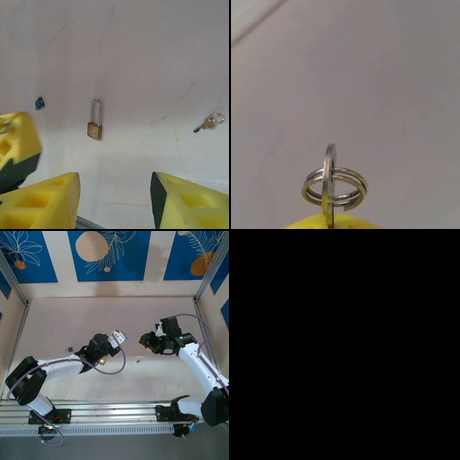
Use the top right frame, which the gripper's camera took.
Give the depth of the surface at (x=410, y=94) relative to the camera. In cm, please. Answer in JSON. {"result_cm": 35.2}
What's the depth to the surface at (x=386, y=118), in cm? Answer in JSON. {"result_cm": 33.9}
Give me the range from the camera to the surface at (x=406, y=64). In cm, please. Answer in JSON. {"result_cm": 38.3}
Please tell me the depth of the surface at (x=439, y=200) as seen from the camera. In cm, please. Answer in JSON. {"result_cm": 26.8}
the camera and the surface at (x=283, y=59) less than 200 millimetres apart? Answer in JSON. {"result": false}
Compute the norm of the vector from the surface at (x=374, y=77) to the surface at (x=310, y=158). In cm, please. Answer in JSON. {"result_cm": 12.2}
